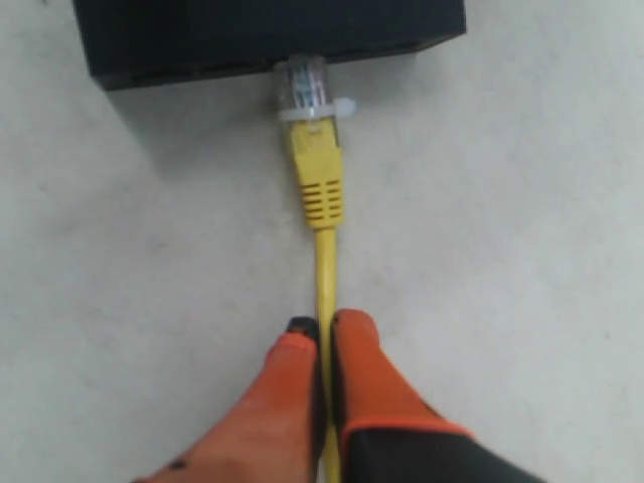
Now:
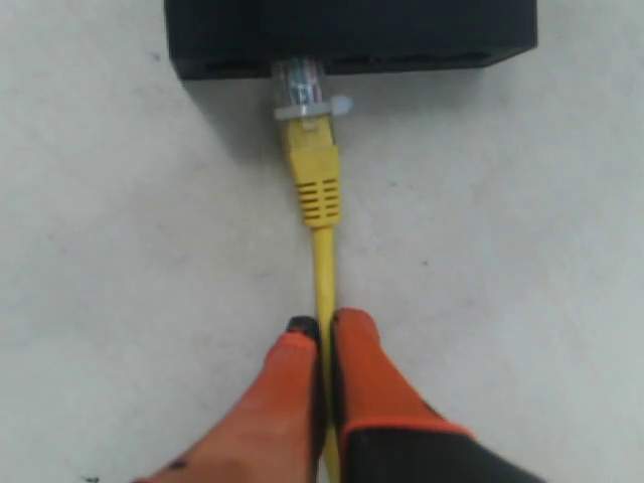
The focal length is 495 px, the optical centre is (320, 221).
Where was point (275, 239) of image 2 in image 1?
[180, 207]
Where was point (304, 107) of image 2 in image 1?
moved
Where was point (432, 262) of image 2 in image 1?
[345, 238]
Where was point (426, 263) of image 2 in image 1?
[339, 239]
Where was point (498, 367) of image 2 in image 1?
[405, 346]
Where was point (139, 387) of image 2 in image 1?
[18, 361]
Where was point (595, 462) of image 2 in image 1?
[493, 439]
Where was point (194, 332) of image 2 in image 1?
[84, 302]
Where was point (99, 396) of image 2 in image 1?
out of view
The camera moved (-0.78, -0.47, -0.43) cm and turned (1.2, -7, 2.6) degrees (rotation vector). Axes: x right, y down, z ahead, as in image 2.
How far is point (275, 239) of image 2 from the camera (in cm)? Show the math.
Match in image 1: (180, 207)
Lens distortion: small
Corrected for the turn = (180, 207) rotated by (-1.2, 7, -2.6) degrees = (243, 222)
Disparity in x = 243 - 275 = -32 px
Pixels from centre = 243 - 320 = -77 px
Depth = (focal length * move right - pixels from centre * move ahead) / disparity = (495 * (-0.78) - (-77) * (-0.43)) / (-32) = (-386.1 - 33.11) / (-32) = -419.21 / (-32) = 13.1 cm
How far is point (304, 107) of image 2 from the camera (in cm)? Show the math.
Match in image 1: it moved, so can't triangulate
Estimated depth ≈ 10.8 cm
